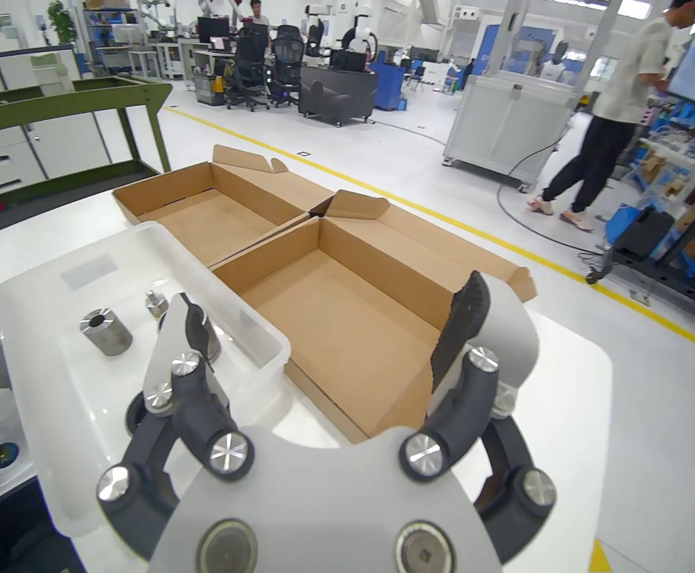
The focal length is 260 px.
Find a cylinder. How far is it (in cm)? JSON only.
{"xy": [105, 331], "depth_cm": 29.1}
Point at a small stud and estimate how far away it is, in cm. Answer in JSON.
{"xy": [157, 302], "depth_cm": 32.6}
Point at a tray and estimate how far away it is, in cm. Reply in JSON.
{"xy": [261, 329], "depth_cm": 26.5}
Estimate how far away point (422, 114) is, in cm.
508.3
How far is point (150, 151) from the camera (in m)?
2.16
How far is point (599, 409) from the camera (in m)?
0.33
